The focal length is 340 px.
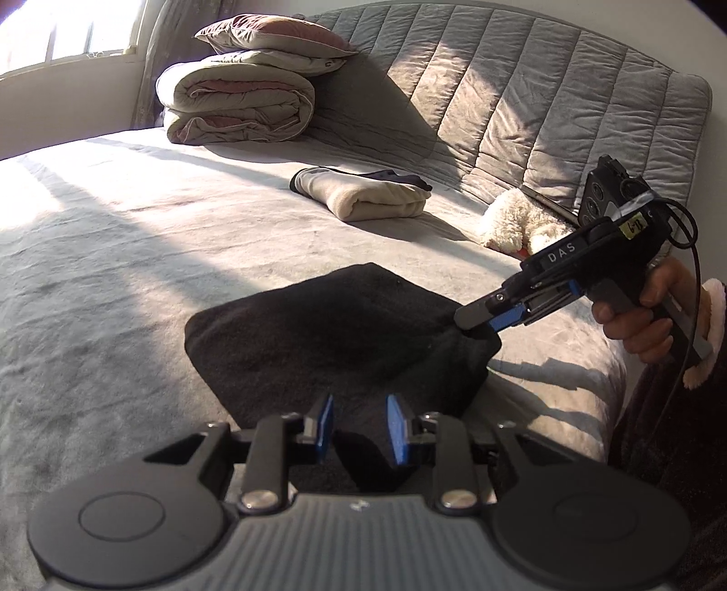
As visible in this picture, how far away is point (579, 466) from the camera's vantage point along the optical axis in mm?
63

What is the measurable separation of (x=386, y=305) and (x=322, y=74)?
127.0cm

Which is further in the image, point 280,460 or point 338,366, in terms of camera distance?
point 338,366

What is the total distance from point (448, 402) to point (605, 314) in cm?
15.2

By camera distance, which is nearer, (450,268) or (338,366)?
(338,366)

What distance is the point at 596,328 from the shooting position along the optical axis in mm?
399

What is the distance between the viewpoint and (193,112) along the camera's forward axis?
0.82 meters

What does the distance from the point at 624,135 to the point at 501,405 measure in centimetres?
76.7

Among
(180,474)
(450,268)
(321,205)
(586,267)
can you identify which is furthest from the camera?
(321,205)

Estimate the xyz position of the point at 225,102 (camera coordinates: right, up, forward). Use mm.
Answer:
(-419, 686, 850)

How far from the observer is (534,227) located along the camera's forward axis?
22.16 inches

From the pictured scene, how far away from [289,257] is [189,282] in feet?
0.40

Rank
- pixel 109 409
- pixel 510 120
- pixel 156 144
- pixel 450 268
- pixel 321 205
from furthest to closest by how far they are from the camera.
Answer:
pixel 156 144
pixel 510 120
pixel 321 205
pixel 450 268
pixel 109 409

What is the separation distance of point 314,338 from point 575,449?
0.732 ft

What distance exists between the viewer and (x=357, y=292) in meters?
0.26

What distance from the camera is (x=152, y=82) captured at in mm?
1483

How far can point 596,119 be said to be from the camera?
1.838ft

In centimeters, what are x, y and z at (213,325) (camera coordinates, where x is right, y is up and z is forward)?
(-9.9, -0.4, 21.7)

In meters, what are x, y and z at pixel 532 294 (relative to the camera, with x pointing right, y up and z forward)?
(0.124, 0.018, 0.221)

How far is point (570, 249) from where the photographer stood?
0.20m

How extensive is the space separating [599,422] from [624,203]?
0.20 meters

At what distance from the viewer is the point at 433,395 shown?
0.20m

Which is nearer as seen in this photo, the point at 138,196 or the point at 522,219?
the point at 138,196
